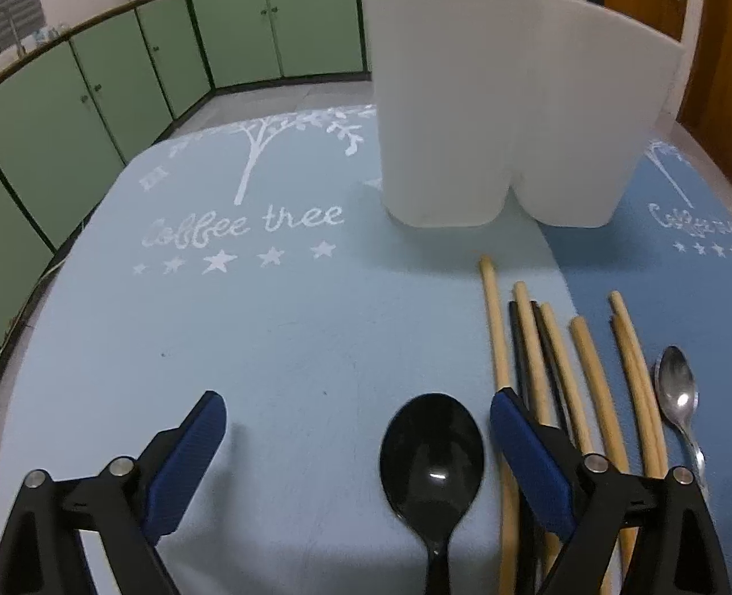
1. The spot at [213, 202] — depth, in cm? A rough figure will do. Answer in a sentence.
The image puts the spot at [213, 202] at a depth of 20 cm.
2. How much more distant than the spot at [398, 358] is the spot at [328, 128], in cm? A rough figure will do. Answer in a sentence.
In this image, the spot at [328, 128] is behind the spot at [398, 358] by roughly 11 cm.
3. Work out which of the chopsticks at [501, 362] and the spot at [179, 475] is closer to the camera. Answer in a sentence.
In the depth comparison of the chopsticks at [501, 362] and the spot at [179, 475], the closer one is the spot at [179, 475].
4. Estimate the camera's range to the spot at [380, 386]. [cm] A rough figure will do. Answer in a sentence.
Along the camera's viewing axis, the spot at [380, 386] is 13 cm out.
